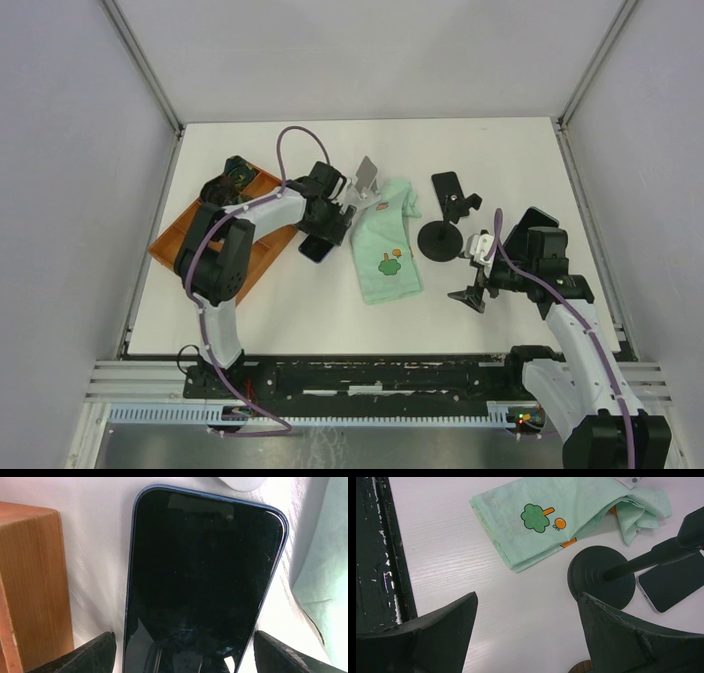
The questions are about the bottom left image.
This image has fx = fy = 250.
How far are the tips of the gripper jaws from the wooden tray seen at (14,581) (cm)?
Roughly 8.9 centimetres
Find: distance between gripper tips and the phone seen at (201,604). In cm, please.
Roughly 2.8 centimetres
